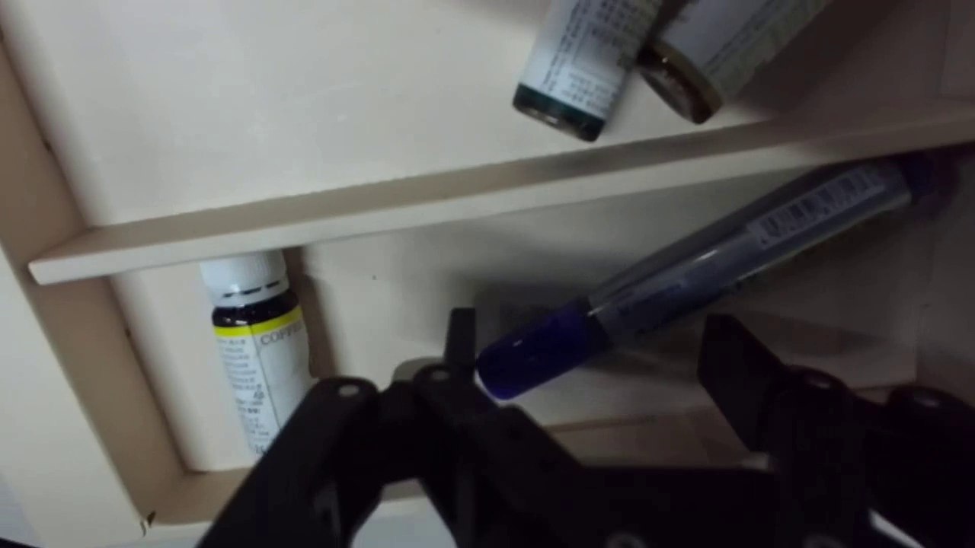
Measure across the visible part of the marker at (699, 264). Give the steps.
Physical size ≈ 1.9 cm
Edges: (685, 237), (717, 300)
Size in pixels = sqrt((717 - 685)^2 + (300 - 237)^2) = 71 px
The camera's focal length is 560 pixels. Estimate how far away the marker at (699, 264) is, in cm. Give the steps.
Depth = focal length * physical size / size in pixels = 560 * 1.9 / 71 = 15.0 cm
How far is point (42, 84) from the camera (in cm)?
15.1
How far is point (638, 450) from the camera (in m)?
0.172
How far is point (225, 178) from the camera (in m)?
0.159
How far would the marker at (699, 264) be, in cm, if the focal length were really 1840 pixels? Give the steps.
Depth = focal length * physical size / size in pixels = 1840 * 1.9 / 71 = 49.2 cm
